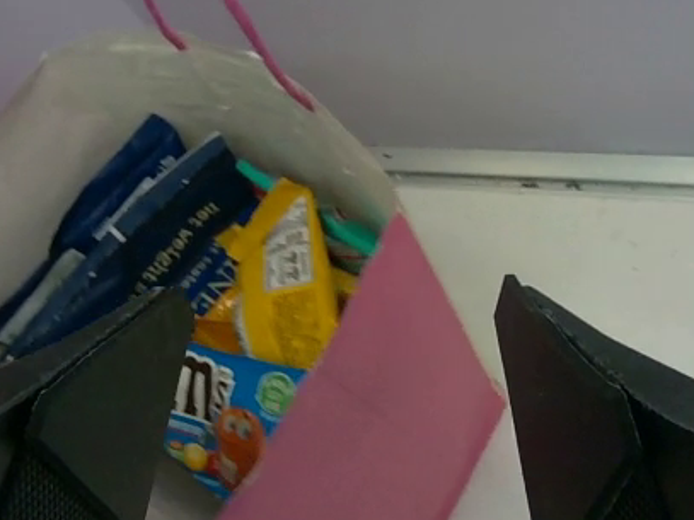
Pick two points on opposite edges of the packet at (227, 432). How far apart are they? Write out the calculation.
Real size: about 5.6 cm
Edges: (213, 489), (246, 358)
Apparent size = sqrt((246 - 213)^2 + (489 - 358)^2) = 135 px
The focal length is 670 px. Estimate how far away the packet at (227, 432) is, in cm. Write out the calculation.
Depth = focal length * real size / apparent size = 670 * 5.6 / 135 = 27.8 cm
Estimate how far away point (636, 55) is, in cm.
36.5
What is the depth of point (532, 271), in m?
0.447
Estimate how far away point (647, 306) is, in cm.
41.7
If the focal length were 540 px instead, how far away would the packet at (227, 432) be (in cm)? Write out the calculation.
Depth = focal length * real size / apparent size = 540 * 5.6 / 135 = 22.4 cm
